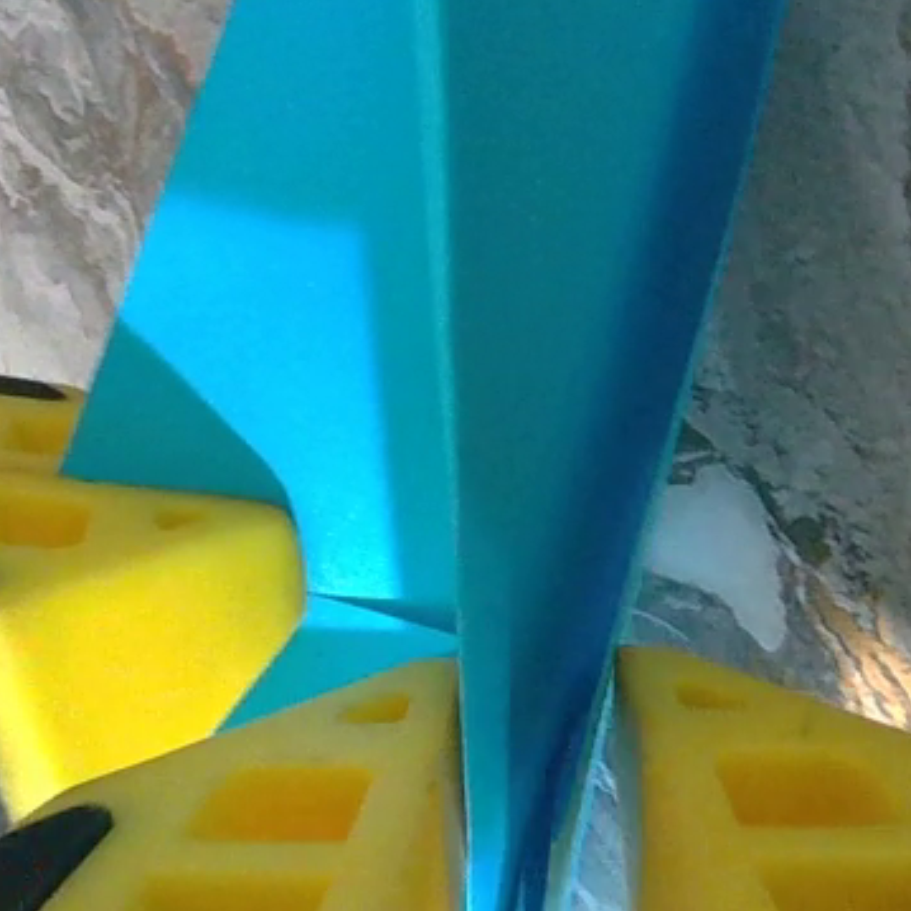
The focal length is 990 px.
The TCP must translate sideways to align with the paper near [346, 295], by 2.1 cm to the left.
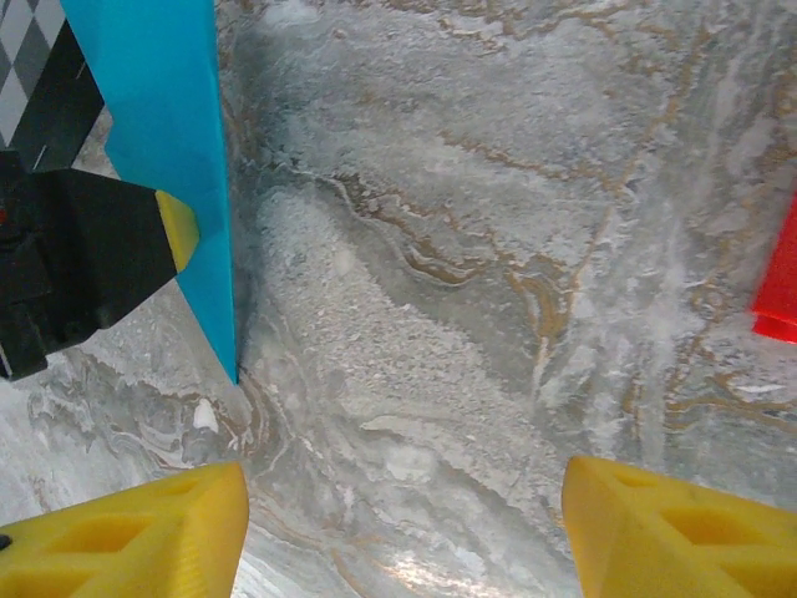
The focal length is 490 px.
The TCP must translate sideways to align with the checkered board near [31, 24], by 24.1 cm to the left.
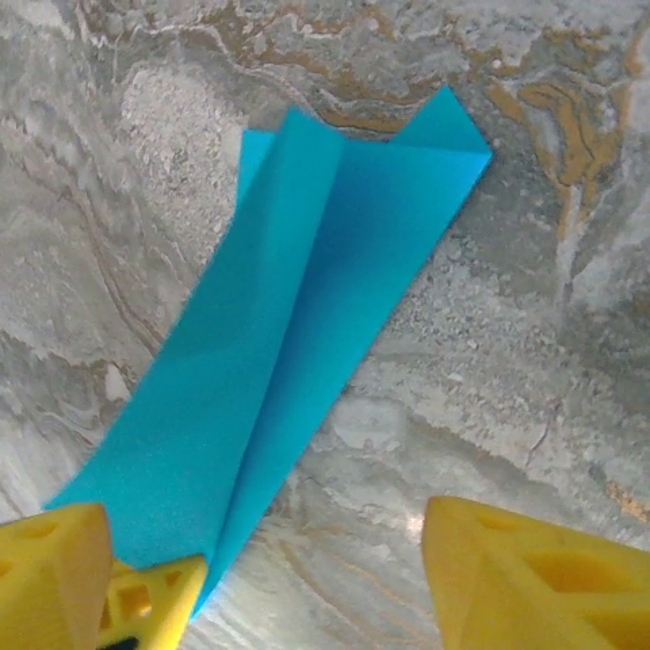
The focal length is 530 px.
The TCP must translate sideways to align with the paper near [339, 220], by 1.9 cm to the right.
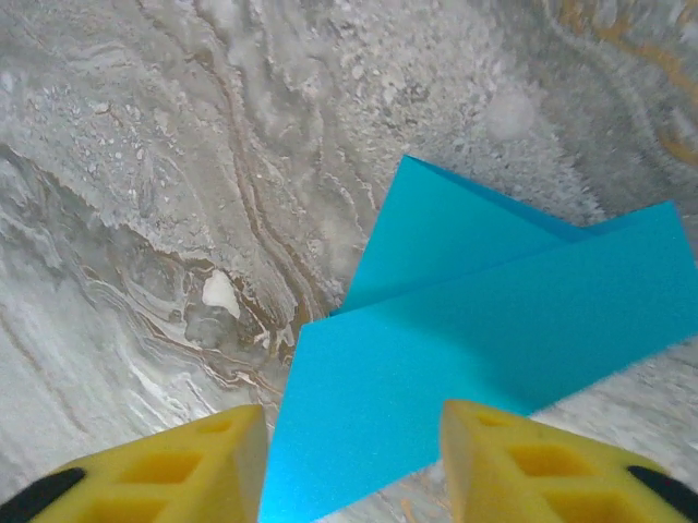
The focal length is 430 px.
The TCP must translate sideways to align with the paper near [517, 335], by 3.9 cm to the right.
